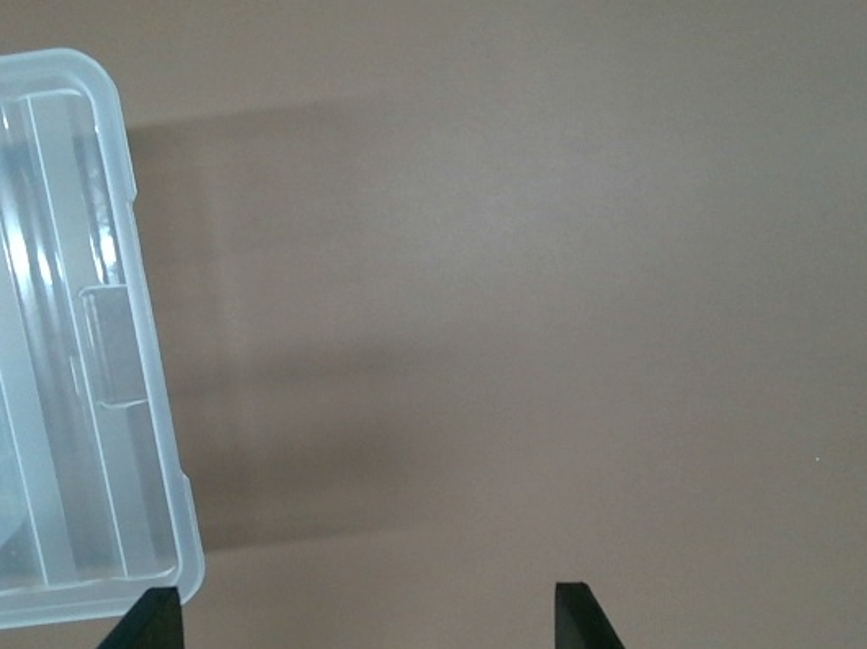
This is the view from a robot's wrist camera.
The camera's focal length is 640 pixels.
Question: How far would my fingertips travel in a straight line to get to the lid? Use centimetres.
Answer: approx. 43.6 cm

